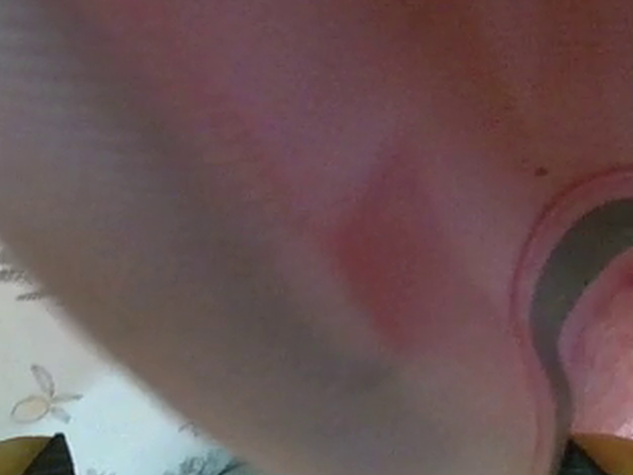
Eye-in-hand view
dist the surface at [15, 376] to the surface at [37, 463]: 102 millimeters
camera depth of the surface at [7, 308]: 166 millimeters
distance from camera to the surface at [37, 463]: 83 millimeters
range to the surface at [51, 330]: 176 millimeters
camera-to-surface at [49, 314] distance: 173 millimeters
